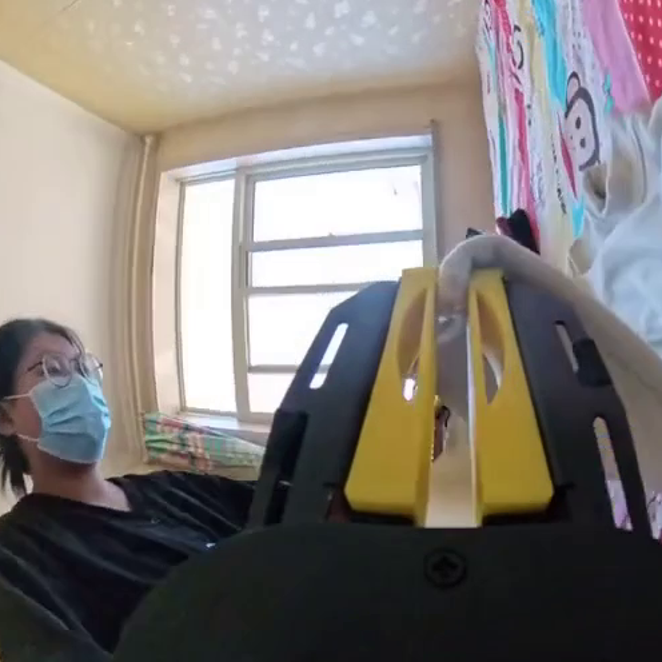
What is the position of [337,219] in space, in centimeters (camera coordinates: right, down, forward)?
(1.9, -63.5, 210.6)

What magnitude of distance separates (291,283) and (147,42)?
147.7 centimetres

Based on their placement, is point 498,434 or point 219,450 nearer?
point 498,434

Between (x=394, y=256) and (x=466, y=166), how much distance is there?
0.627 metres

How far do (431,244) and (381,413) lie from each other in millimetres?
1882

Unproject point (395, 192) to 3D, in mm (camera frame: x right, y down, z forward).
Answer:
(345, -779, 1995)

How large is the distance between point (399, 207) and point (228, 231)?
110.8 cm

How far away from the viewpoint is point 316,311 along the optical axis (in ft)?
7.082

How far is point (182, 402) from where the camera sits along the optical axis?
2.621 meters

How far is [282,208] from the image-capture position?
87.56 inches

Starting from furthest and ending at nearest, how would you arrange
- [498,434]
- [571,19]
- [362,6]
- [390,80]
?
[390,80]
[362,6]
[571,19]
[498,434]

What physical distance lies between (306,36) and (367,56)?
31.3 cm

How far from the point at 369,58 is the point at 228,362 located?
1917 millimetres

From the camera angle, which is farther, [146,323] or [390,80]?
[146,323]

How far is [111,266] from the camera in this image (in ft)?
7.415

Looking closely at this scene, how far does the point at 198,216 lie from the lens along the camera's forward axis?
2.442m

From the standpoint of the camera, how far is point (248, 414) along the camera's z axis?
2.312m

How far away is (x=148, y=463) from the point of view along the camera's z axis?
7.933 ft

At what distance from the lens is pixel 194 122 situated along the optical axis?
2.116 metres

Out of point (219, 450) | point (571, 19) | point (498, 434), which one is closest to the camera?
point (498, 434)

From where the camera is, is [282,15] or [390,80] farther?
[390,80]

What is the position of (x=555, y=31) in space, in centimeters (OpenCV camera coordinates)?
(33.9, -49.2, 40.1)

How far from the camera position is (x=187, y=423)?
2230 mm
